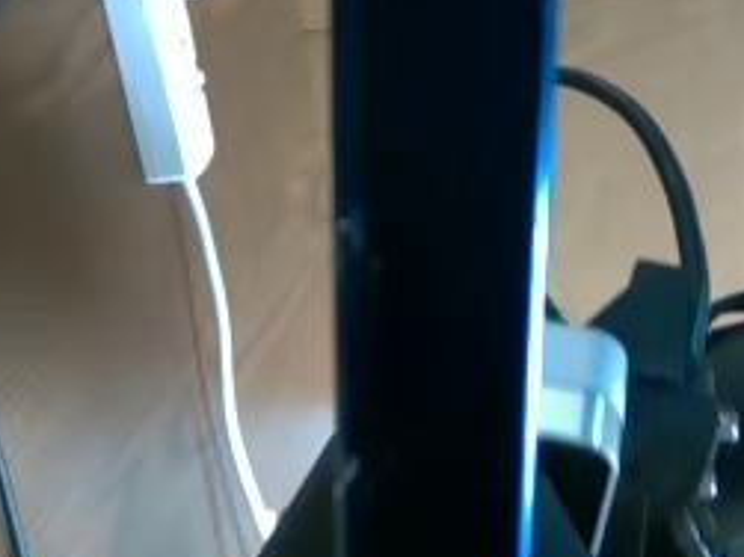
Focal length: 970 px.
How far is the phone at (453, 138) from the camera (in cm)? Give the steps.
Real size ≈ 1.2 cm
Endpoints: (333, 134), (549, 142)
Size in the image = √((549 − 333)² + (142 − 134)²) = 216 px
Distance = focal length × real size ÷ size in the image = 970 × 1.2 ÷ 216 = 5.4 cm
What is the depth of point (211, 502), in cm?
56.2
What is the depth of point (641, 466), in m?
0.168
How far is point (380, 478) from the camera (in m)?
0.059
